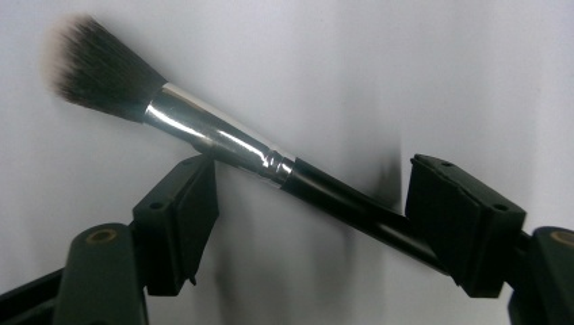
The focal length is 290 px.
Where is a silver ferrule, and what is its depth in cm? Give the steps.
Location: (178, 113)
Edge pixels: (152, 100), (290, 173)
Size in pixels = √((290 − 152)² + (173 − 100)²) = 156 px
True size ≈ 4.7 cm
Depth = focal length × true size / size in pixels = 290 × 4.7 / 156 = 8.7 cm
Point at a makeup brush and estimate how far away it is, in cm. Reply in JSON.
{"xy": [102, 77], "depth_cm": 8.4}
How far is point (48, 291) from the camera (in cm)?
5.7
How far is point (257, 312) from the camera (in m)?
0.113
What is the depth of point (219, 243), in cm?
10.7
